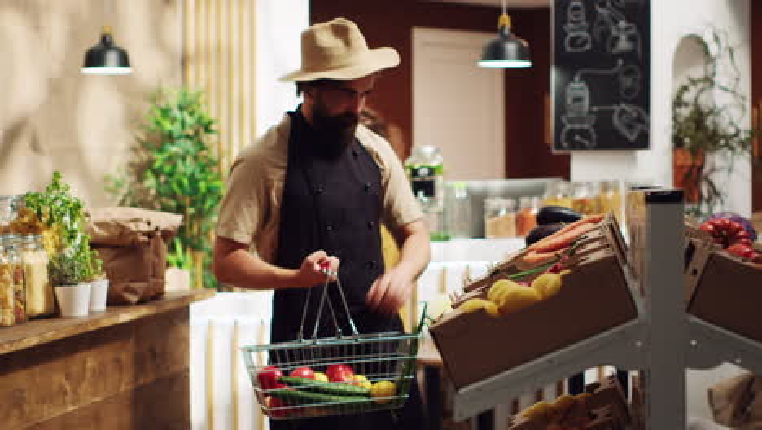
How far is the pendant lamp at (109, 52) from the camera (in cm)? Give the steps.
Endpoints: (81, 68), (132, 68)
Actual size ≈ 30.7 cm
Size in the image = 132 - 81 = 51 px
Focal length ≈ 1170 px
Distance from the camera = focal length · actual size / size in the image = 1170 · 30.7 / 51 = 704.3 cm
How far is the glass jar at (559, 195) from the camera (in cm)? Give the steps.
Endpoints: (542, 200), (572, 200)
Actual size ≈ 17.7 cm
Size in the image = 572 - 542 = 30 px
Distance from the camera = focal length · actual size / size in the image = 1170 · 17.7 / 30 = 690.3 cm
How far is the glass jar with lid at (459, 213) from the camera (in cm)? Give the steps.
Endpoints: (457, 181), (457, 238)
Actual size ≈ 33.6 cm
Size in the image = 238 - 181 = 57 px
Distance from the camera = focal length · actual size / size in the image = 1170 · 33.6 / 57 = 689.7 cm
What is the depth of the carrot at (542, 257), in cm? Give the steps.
Endpoints: (522, 258), (556, 257)
Actual size ≈ 7.3 cm
Size in the image = √((556 - 522)² + (258 - 257)²) = 34 px
Distance from the camera = focal length · actual size / size in the image = 1170 · 7.3 / 34 = 251.2 cm
